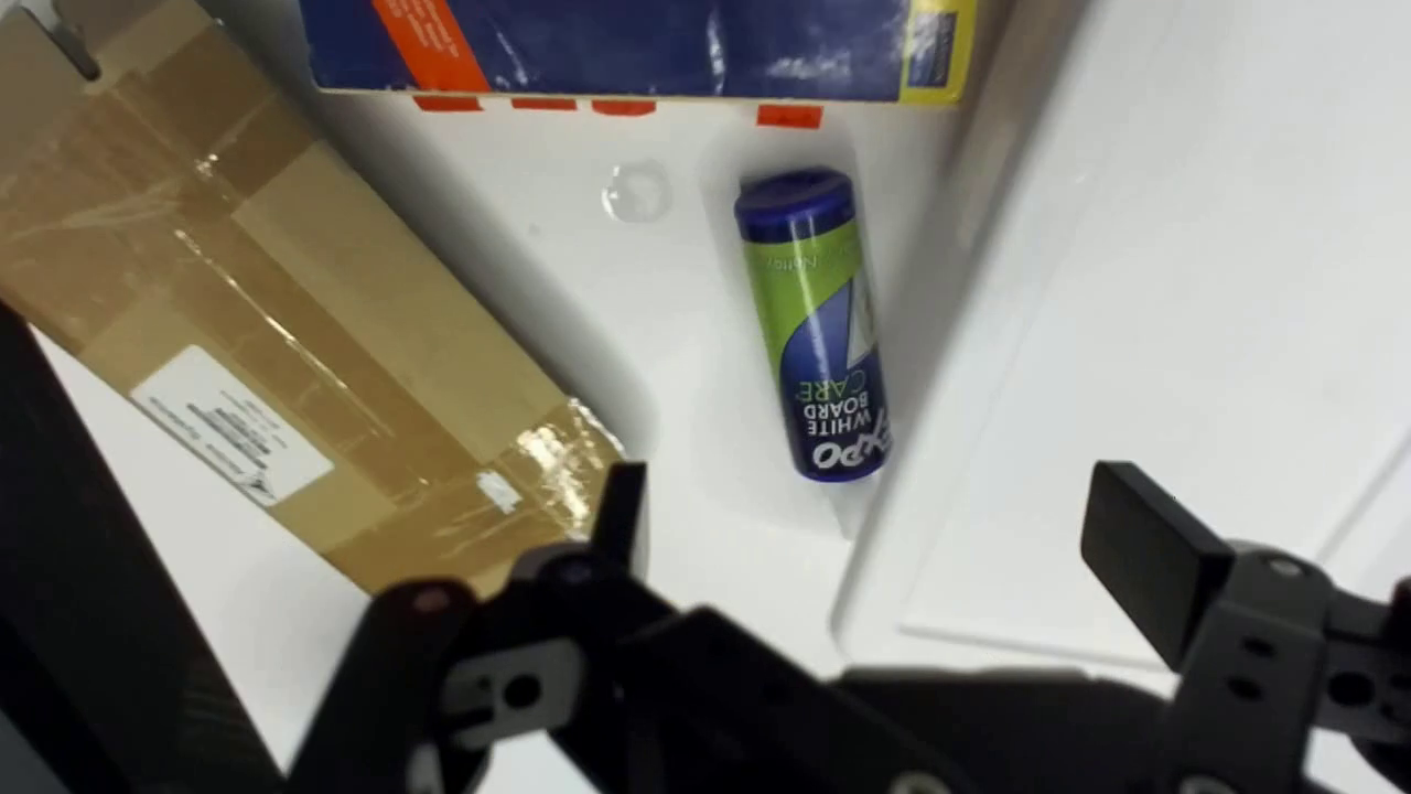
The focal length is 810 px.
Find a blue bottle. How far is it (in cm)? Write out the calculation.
Location: (817, 330)
Opposite edges: (789, 173), (848, 482)
Apparent size = √((848 - 789)² + (482 - 173)²) = 315 px
Real size ≈ 15.3 cm
Depth = focal length · real size / apparent size = 810 · 15.3 / 315 = 39.3 cm
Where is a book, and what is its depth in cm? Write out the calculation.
Location: (660, 44)
Opposite edges: (309, 52), (969, 52)
Apparent size = 969 - 309 = 660 px
Real size ≈ 24.1 cm
Depth = focal length · real size / apparent size = 810 · 24.1 / 660 = 29.6 cm
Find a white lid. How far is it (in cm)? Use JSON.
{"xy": [1158, 309], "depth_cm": 26.8}
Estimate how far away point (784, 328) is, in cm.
36.5
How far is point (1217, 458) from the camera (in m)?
0.307
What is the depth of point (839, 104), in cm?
34.9
